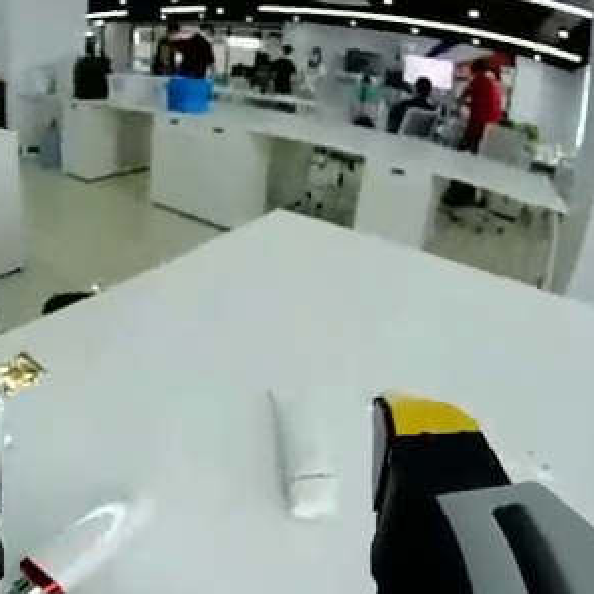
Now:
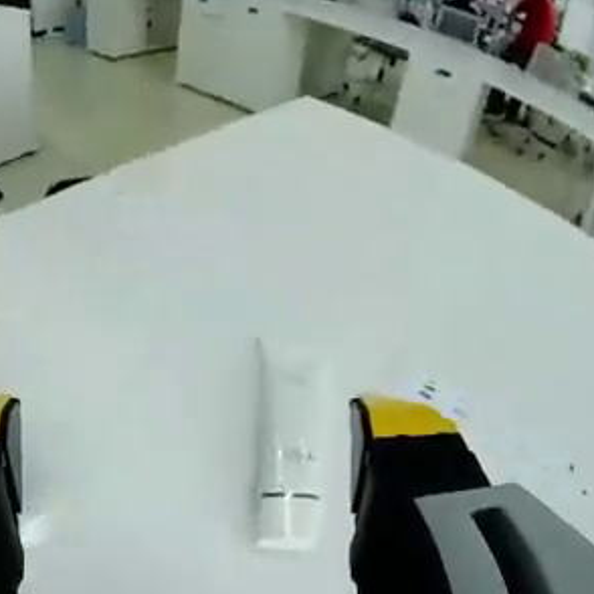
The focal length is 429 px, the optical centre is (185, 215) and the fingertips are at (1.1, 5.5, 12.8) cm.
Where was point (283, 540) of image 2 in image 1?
[313, 507]
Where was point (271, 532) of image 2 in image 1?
[303, 505]
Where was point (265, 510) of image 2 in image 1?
[297, 489]
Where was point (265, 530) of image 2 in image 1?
[299, 505]
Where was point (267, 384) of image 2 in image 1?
[282, 420]
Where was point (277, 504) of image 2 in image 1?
[307, 483]
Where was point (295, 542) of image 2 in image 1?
[322, 509]
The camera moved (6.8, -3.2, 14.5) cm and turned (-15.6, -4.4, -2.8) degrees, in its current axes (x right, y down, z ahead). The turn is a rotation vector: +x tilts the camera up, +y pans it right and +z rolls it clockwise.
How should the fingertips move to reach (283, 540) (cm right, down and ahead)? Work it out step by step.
In image 1: (313, 507)
Lens distortion: noticeable, but triangulation still works here
With the camera's turn undone = (313, 507) rotated by (15.6, 4.4, 2.8) degrees = (320, 370)
Disparity in y = 370 - 540 = -170 px
Pixels from centre = 370 - 215 = 155 px
Depth = (focal length * move down - pixels from centre * move ahead) / disparity = (429 * (-3.2) - 155 * 14.5) / (-170) = (-1372.8 - 2247.5) / (-170) = -3620.3 / (-170) = 21.3 cm
Right of the camera ≈ 6.4 cm
Down from the camera ≈ 21.1 cm
Offset = (right, down, depth) - fingertips = (6.4, 21.1, 21.3) - (1.1, 5.5, 12.8) = (5.3, 15.6, 8.5) cm
Between the fingers? no
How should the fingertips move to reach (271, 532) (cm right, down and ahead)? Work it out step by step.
In image 1: (303, 505)
Lens distortion: noticeable, but triangulation still works here
With the camera's turn undone = (303, 505) rotated by (15.6, 4.4, 2.8) degrees = (311, 368)
Disparity in y = 368 - 532 = -164 px
Pixels from centre = 368 - 215 = 153 px
Depth = (focal length * move down - pixels from centre * move ahead) / disparity = (429 * (-3.2) - 153 * 14.5) / (-164) = (-1372.8 - 2218.5) / (-164) = -3591.3 / (-164) = 21.9 cm
Right of the camera ≈ 5.7 cm
Down from the camera ≈ 20.7 cm
Offset = (right, down, depth) - fingertips = (5.7, 20.7, 21.9) - (1.1, 5.5, 12.8) = (4.6, 15.2, 9.1) cm
Between the fingers? no
